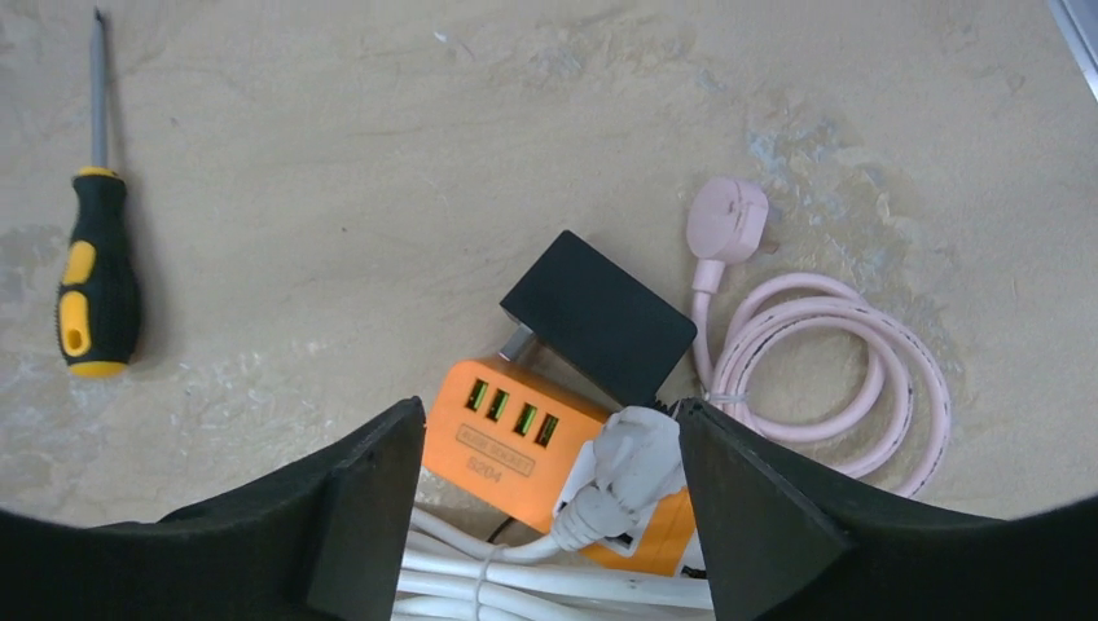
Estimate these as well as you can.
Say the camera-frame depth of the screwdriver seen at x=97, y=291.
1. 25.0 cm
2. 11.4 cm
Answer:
1
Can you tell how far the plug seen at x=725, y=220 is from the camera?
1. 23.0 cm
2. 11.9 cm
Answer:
1
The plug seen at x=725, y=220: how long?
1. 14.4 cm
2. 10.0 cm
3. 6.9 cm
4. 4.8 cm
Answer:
4
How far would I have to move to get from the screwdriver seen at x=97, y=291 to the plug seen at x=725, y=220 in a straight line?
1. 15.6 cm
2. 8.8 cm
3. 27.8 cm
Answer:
3
